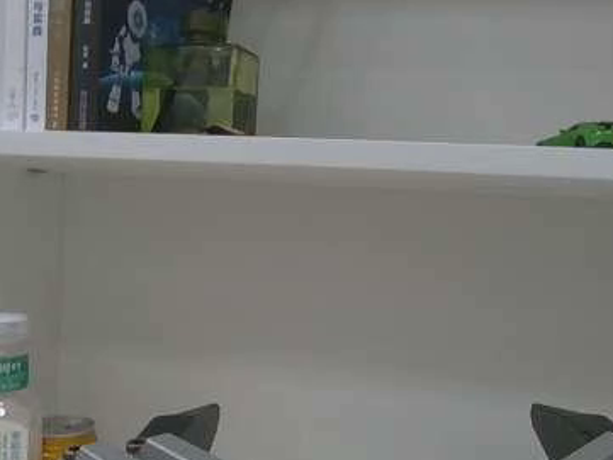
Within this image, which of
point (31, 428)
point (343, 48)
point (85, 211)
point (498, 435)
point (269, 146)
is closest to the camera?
point (269, 146)

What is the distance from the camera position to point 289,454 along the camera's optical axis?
2.230 ft

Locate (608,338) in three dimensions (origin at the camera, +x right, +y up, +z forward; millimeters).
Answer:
(278, -100, 595)

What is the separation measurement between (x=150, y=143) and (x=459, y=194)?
30.4cm

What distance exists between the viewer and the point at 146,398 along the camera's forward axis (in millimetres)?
724

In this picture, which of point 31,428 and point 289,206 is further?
point 289,206

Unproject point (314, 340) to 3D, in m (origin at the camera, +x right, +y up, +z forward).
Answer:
(0.009, -0.112, 0.672)

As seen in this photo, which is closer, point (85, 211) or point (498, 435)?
point (498, 435)

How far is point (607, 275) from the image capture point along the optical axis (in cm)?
59.6

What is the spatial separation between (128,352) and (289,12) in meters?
0.395

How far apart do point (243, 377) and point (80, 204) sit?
0.855 ft

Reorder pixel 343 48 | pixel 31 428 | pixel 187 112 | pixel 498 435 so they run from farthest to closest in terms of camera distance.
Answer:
pixel 343 48 → pixel 498 435 → pixel 187 112 → pixel 31 428

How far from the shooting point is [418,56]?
0.644 metres

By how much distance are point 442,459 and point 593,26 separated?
43.0cm

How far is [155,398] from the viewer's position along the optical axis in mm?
721

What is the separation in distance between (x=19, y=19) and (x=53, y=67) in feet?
0.163

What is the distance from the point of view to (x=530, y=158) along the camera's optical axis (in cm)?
39.0

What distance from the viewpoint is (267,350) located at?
0.686 metres

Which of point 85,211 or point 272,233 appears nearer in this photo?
point 272,233

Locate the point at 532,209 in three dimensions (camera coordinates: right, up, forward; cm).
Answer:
(21.1, 1.9, 61.4)

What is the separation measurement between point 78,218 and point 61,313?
0.108 meters

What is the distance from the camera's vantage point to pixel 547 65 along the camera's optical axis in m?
0.610

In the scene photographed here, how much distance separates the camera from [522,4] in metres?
0.616
